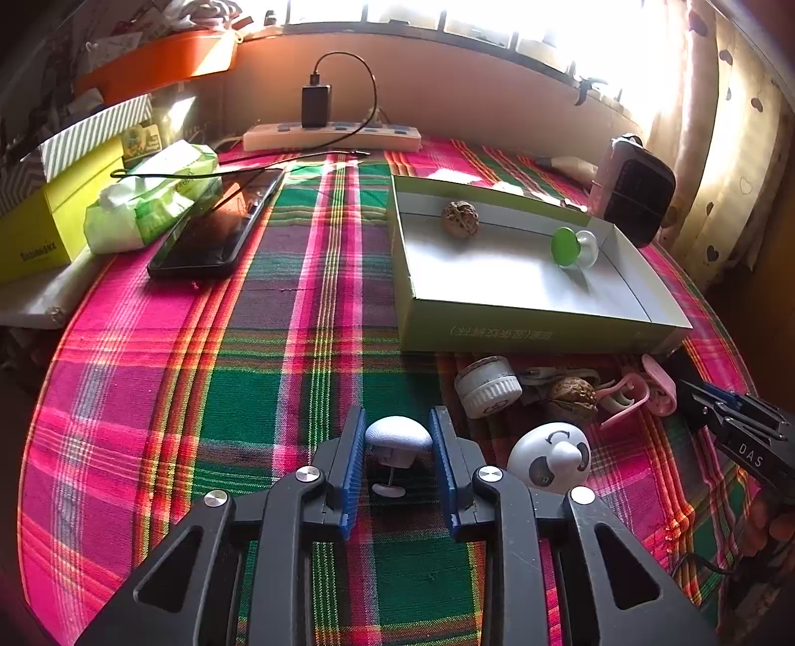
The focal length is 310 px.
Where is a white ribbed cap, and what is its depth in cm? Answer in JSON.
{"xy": [487, 385], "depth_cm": 11.9}
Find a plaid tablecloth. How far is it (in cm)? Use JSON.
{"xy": [199, 378], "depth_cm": 12.7}
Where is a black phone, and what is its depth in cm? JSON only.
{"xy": [219, 229], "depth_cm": 18.9}
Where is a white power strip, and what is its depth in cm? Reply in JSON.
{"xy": [332, 133], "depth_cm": 33.7}
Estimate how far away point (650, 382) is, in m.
0.14
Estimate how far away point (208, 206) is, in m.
0.21
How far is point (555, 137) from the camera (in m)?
0.46
